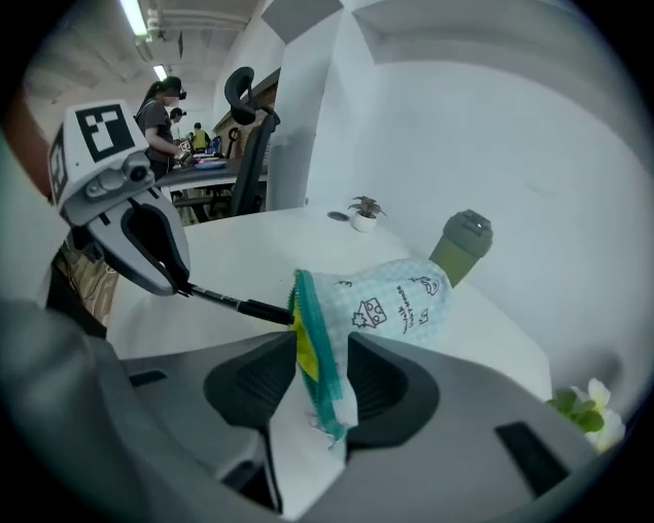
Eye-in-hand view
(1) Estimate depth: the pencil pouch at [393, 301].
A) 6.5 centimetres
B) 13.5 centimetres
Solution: B
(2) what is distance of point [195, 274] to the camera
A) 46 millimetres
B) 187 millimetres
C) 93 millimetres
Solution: B
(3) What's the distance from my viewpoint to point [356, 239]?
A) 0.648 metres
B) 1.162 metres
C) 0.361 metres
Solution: C
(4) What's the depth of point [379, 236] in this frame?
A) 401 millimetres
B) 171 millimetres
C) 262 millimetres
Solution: A
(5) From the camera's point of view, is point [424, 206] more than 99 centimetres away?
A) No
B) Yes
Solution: A
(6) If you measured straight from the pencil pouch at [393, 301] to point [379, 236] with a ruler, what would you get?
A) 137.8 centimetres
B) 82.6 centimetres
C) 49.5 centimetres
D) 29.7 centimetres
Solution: D
